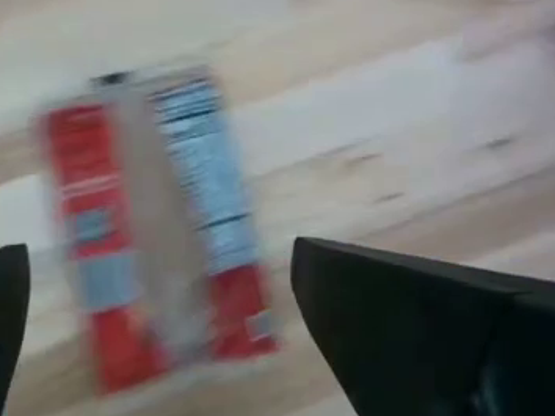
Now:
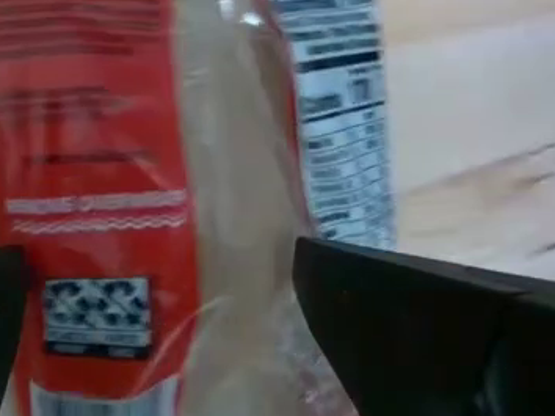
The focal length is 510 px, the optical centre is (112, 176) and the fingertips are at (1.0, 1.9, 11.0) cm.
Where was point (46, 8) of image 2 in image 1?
[58, 121]
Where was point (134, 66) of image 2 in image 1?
[91, 134]
